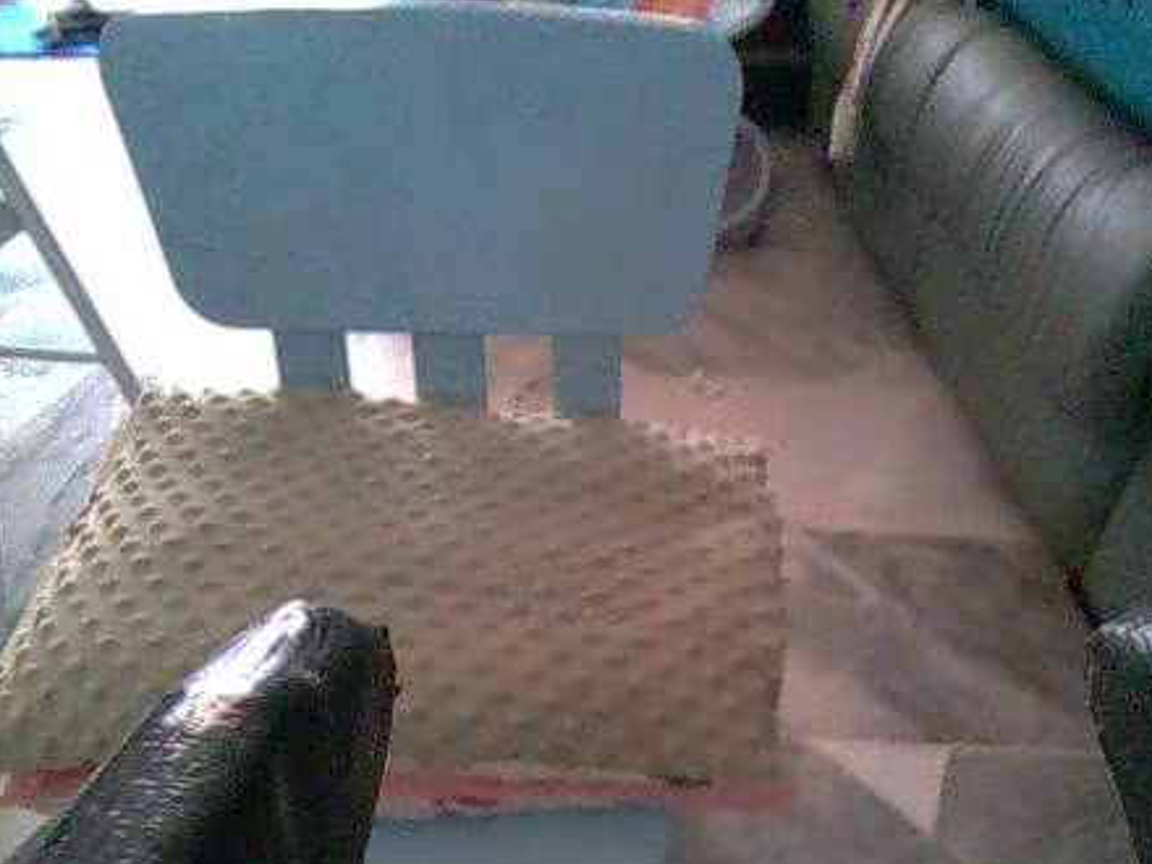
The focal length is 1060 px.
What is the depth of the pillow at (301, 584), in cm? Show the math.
Real span ≈ 41.7 cm
Edges: (39, 581), (780, 590)
Apparent span = √((780 − 39)² + (590 − 581)²) = 741 px
Distance = focal length × real span ÷ apparent span = 1060 × 41.7 ÷ 741 = 59.7 cm
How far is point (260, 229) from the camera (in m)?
0.632
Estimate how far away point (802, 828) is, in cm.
96.1
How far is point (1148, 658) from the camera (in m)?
0.092
